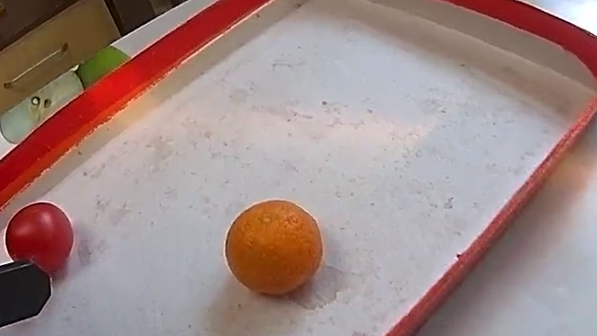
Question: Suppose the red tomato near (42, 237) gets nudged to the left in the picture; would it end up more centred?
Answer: No.

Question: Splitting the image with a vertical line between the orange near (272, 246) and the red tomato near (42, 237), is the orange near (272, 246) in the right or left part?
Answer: Right.

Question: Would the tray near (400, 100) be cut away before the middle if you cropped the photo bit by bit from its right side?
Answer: Yes.

